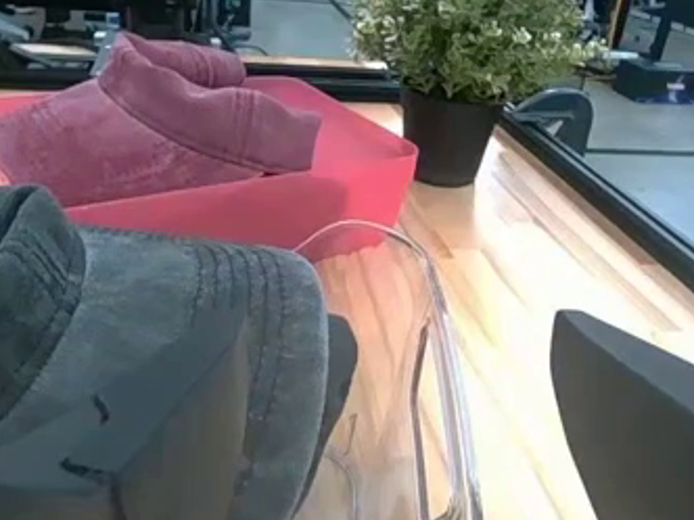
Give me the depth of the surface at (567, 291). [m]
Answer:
about 0.451 meters
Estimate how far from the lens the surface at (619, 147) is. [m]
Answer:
about 3.515 meters
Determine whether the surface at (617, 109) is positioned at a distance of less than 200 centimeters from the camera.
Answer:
no
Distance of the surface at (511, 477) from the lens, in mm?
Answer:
about 308 millimeters
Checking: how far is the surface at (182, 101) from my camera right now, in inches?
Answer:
about 15.3 inches
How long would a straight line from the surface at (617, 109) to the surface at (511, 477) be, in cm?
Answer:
about 425.6 centimeters
